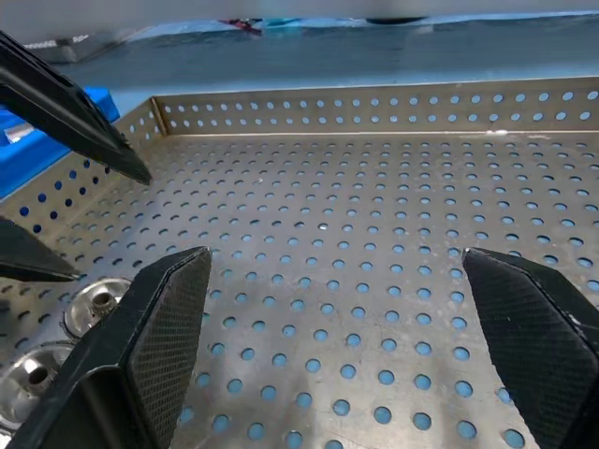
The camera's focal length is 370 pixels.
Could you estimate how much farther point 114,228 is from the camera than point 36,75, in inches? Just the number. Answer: 4.9
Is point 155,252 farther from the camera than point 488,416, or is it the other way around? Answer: point 155,252
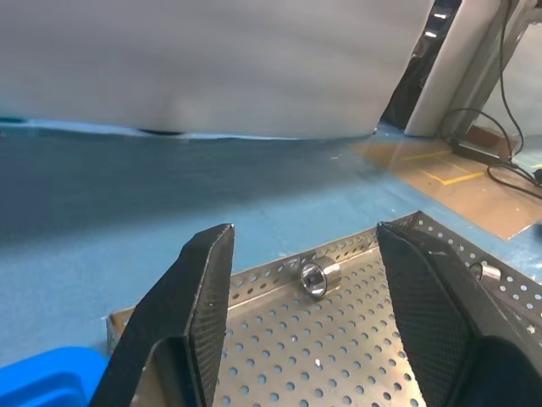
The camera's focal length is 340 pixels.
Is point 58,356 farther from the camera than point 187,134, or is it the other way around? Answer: point 187,134
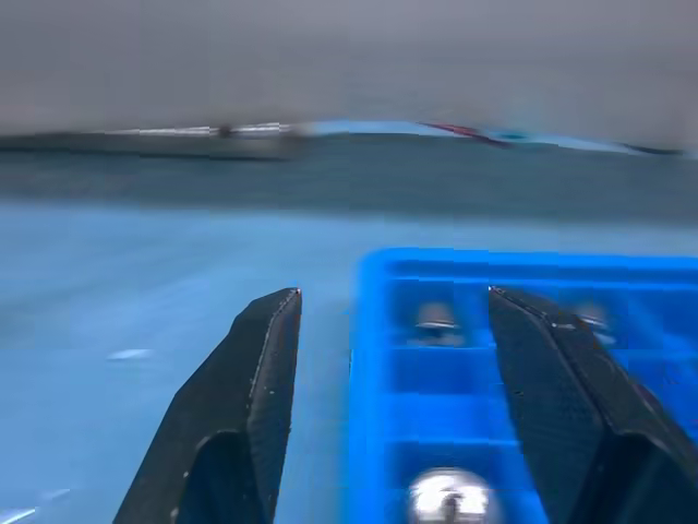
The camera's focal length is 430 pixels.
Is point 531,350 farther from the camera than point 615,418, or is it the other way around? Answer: point 531,350
